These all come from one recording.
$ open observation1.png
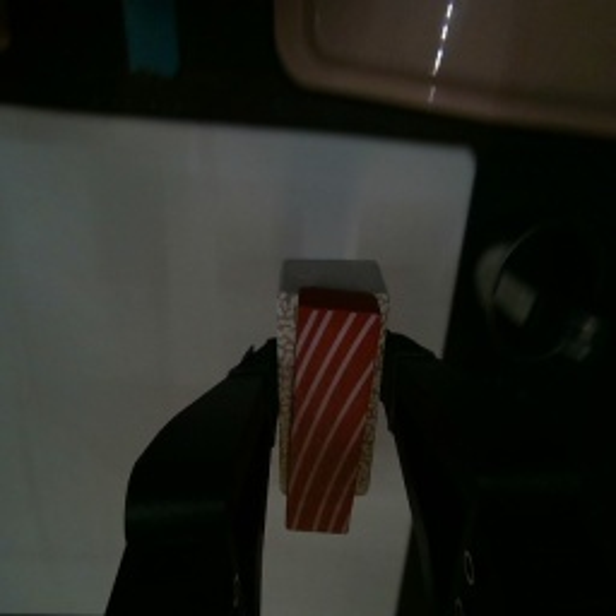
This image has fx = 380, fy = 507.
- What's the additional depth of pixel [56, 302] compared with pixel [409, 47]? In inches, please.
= 1.4
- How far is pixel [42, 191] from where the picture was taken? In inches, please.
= 8.2
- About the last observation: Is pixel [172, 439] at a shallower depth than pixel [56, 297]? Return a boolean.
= true
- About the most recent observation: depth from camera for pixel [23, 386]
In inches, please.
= 9.7
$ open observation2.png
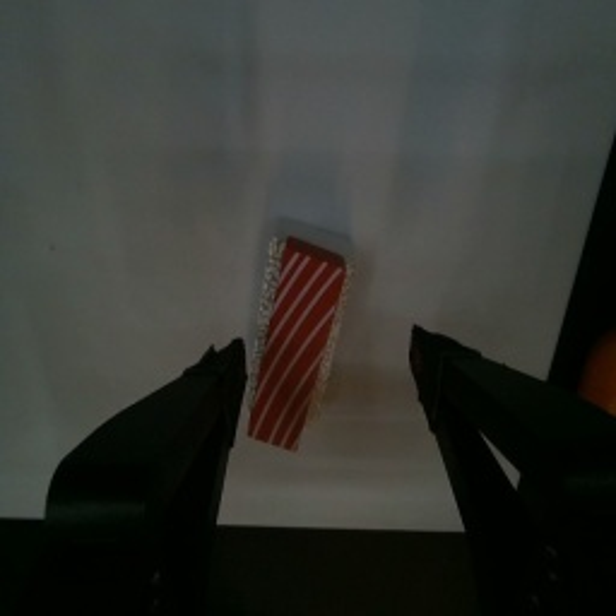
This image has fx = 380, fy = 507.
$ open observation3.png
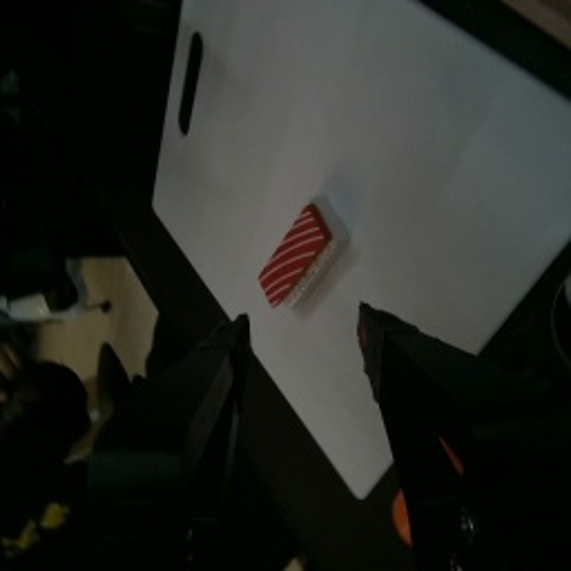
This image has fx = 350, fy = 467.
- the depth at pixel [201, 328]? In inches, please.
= 17.9
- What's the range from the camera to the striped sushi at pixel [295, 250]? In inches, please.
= 11.5
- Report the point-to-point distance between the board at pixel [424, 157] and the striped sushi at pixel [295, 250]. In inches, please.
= 4.4
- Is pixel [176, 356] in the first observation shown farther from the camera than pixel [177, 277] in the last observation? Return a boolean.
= false
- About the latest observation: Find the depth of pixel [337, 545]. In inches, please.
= 14.7
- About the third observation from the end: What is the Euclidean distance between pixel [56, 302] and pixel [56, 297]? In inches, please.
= 0.1
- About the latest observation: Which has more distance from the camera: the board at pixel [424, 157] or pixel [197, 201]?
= pixel [197, 201]
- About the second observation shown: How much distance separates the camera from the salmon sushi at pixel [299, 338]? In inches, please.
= 7.7
